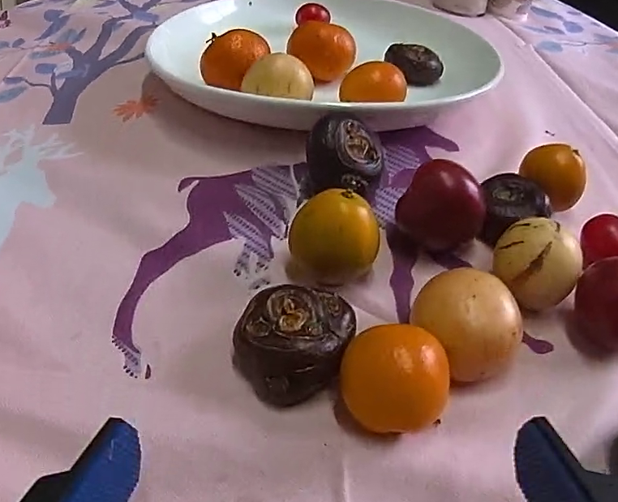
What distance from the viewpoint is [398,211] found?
8.63 inches

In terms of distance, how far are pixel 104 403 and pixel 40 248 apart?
9.8 cm

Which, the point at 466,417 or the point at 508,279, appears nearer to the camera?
the point at 466,417

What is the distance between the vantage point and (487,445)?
0.510 feet

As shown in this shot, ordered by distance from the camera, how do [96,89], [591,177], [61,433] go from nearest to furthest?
[61,433], [591,177], [96,89]

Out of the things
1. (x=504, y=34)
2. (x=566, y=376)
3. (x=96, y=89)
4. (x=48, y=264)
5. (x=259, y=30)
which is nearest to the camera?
(x=566, y=376)

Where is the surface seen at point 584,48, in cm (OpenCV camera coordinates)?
(30.4, -23.4, 46.7)

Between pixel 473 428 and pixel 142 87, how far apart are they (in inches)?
12.47

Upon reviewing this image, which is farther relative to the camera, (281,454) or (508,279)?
(508,279)

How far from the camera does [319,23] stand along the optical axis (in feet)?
1.04

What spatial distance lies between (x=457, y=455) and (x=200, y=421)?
0.291 ft

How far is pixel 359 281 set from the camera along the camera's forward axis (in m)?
0.21

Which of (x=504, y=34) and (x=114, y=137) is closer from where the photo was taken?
(x=114, y=137)

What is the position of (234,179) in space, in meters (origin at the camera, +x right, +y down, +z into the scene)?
(-0.039, -0.038, 0.263)

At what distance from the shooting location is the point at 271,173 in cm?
26.8

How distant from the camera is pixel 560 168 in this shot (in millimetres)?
236

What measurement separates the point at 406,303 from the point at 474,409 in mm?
55

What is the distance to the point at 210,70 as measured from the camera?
290mm

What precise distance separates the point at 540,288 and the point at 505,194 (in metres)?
0.06

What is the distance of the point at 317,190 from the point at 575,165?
0.14 metres

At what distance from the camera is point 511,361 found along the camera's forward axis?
18.3cm

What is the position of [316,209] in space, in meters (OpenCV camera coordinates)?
(0.003, -0.016, 0.197)

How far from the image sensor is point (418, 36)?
0.40m
